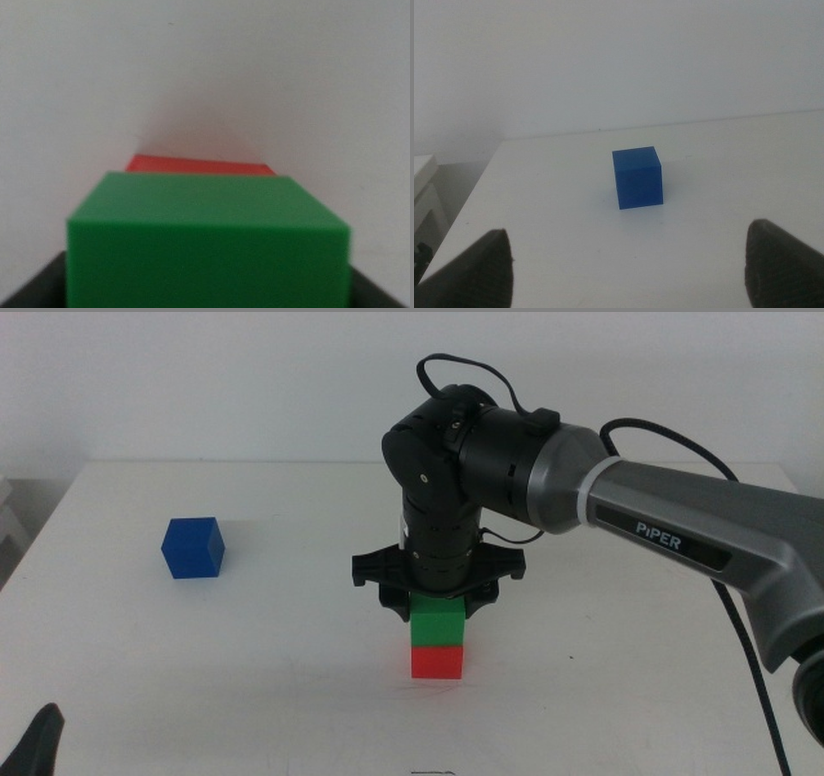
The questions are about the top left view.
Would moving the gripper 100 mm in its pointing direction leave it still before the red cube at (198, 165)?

No.

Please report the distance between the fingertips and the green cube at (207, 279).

2.9 cm.

